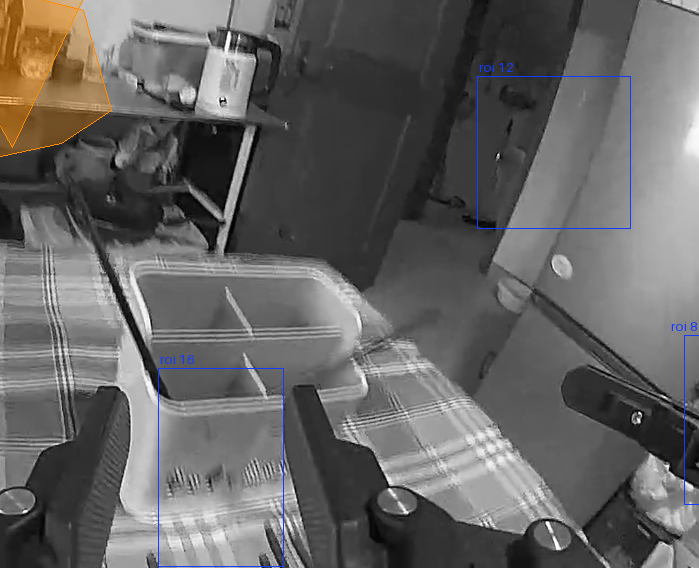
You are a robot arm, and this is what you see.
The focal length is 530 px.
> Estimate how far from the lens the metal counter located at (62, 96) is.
Approx. 1.1 meters
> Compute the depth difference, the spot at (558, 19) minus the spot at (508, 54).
Approx. -0.6 meters
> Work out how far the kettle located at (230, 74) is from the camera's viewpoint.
Approx. 1.3 meters
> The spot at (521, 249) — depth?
Approx. 3.2 meters
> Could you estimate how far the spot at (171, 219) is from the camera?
Approx. 1.6 meters
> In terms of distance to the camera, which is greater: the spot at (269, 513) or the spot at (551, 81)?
The spot at (551, 81)
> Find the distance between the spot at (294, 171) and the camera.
Approx. 1.8 meters
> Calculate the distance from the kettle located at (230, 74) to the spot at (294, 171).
Approx. 0.5 meters
